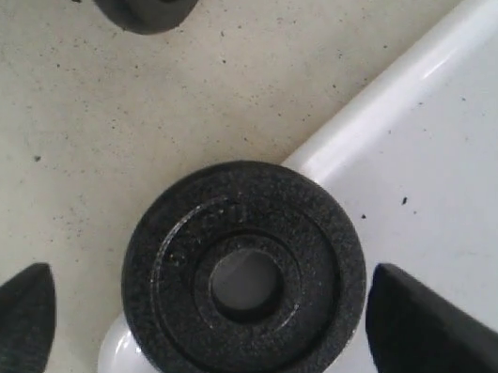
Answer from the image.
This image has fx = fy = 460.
Distance the end effector must still advance to come level with the plate at (243, 281)? Report lengths in centimetres. Roughly is fine. Answer in JSON. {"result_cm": 6}
Along the approach vector, what's the offset from the TCP to the tray at (481, 154)? Report lengths in centimetres. Roughly is fine. Answer in JSON. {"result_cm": 7}
to point at the tray at (481, 154) how must the gripper move in left right and up down
Report lengths in centimetres. Roughly is fine. Answer in JSON. Positive means right and up. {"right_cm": 11, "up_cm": 1}
